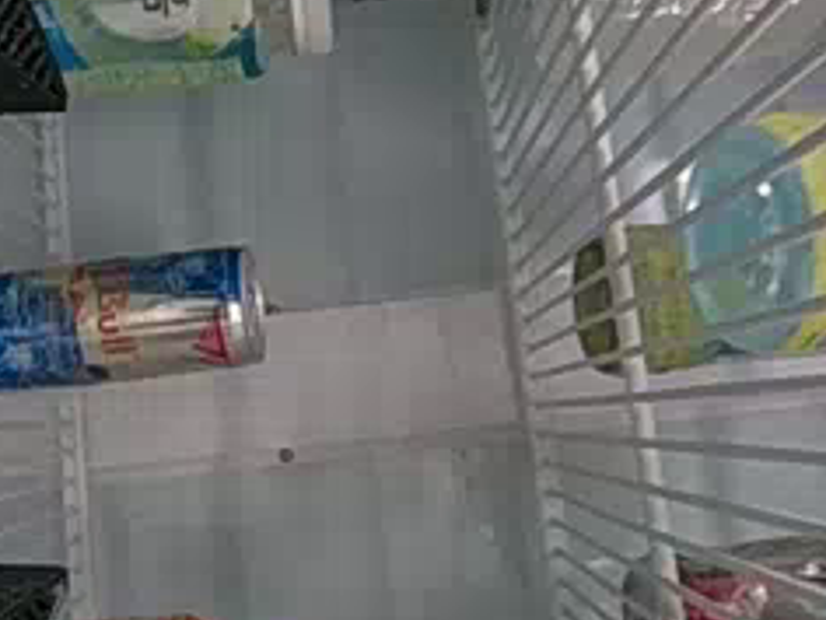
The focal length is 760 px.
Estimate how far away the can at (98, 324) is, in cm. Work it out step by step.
Physical size ≈ 4.9 cm
Edge pixels: (91, 263), (105, 381)
Size in the image = √((105 − 91)² + (381 − 263)²) = 119 px
Depth = focal length × physical size ÷ size in the image = 760 × 4.9 ÷ 119 = 31.3 cm
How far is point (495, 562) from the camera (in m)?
0.462
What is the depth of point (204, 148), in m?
0.493
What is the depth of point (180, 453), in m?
0.466
